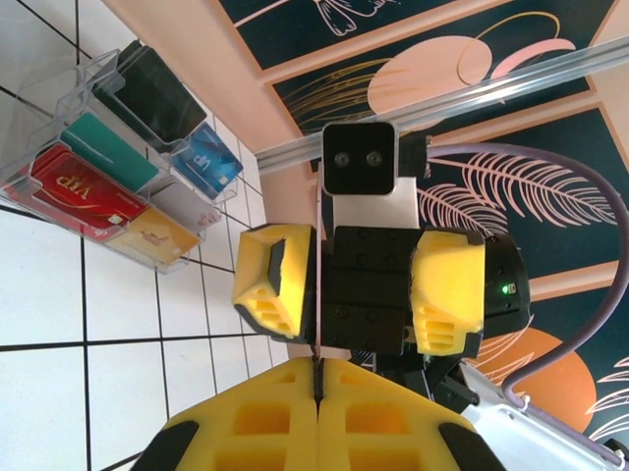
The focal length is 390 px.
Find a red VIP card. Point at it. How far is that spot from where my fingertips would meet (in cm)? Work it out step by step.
Where the fingertips would meet: pixel (318, 379), depth ≈ 9.4 cm
Red VIP card: pixel (77, 188), depth ≈ 30.5 cm
Ahead = object depth − fingertip depth = 30.5 − 9.4 = 21.1 cm
Right of the fingertips ≈ -18.8 cm
Down from the fingertips ≈ -7.3 cm
Distance = √(ahead² + right² + down²) = √(21.1² + (-18.8)² + (-7.3)²) = 29.2 cm
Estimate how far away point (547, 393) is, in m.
0.68
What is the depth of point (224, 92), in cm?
70.3
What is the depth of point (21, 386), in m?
0.26
